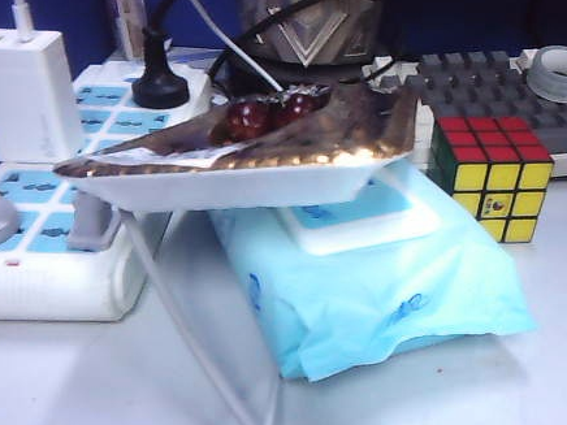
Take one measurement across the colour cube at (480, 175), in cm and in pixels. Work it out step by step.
Real span ≈ 6.9 cm
Edges: (429, 170), (546, 183)
Span in pixels = √((546 − 429)² + (183 − 170)²) = 118 px
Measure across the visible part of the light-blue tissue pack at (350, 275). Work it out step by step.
Real span ≈ 11.5 cm
Edges: (251, 303), (489, 237)
Span in pixels = √((489 − 251)² + (303 − 237)²) = 247 px
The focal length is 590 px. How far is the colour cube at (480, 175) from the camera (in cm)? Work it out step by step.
Distance = focal length × real span / span in pixels = 590 × 6.9 / 118 = 34.5 cm
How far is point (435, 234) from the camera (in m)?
0.279
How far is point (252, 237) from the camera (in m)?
0.276
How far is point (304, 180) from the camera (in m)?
0.216
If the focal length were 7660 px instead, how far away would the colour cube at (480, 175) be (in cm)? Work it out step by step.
Distance = focal length × real span / span in pixels = 7660 × 6.9 / 118 = 447.9 cm
